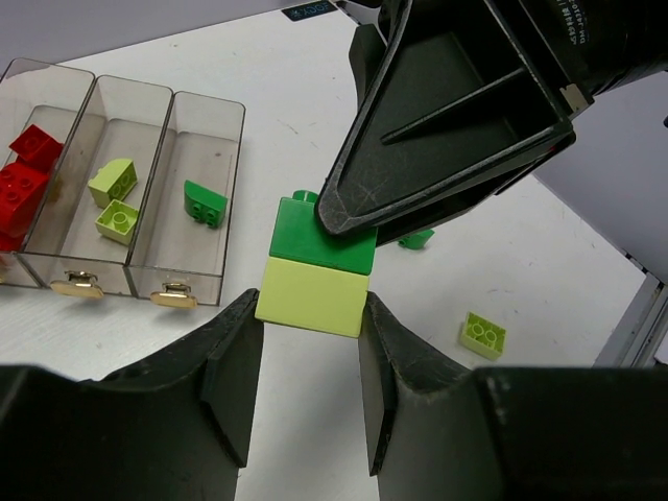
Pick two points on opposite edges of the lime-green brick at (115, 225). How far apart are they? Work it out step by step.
True size ≈ 3.8 cm
Endpoints: (109, 238), (126, 204)
Size in the image = √((126 - 109)² + (238 - 204)²) = 38 px
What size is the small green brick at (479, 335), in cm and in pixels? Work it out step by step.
True size ≈ 4.7 cm
Endpoints: (463, 327), (503, 347)
Size in the image = √((503 - 463)² + (347 - 327)²) = 45 px
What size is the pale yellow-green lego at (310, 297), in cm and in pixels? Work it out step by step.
True size ≈ 3.1 cm
Endpoints: (261, 287), (363, 308)
Size in the image = √((363 - 261)² + (308 - 287)²) = 104 px
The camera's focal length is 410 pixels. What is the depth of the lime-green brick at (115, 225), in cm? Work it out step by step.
Distance from the camera = focal length × true size / size in the image = 410 × 3.8 / 38 = 41.0 cm
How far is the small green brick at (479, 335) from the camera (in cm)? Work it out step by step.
Distance from the camera = focal length × true size / size in the image = 410 × 4.7 / 45 = 42.8 cm
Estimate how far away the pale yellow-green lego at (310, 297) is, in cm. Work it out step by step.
Distance from the camera = focal length × true size / size in the image = 410 × 3.1 / 104 = 12.2 cm
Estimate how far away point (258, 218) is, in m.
0.465
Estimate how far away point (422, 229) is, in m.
0.171
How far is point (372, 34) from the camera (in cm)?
19.2
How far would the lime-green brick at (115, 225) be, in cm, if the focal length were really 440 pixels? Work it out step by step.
Distance from the camera = focal length × true size / size in the image = 440 × 3.8 / 38 = 44.0 cm
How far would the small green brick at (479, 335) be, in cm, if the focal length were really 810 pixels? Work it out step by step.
Distance from the camera = focal length × true size / size in the image = 810 × 4.7 / 45 = 84.6 cm
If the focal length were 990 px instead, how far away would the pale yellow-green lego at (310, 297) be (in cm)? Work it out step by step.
Distance from the camera = focal length × true size / size in the image = 990 × 3.1 / 104 = 29.5 cm
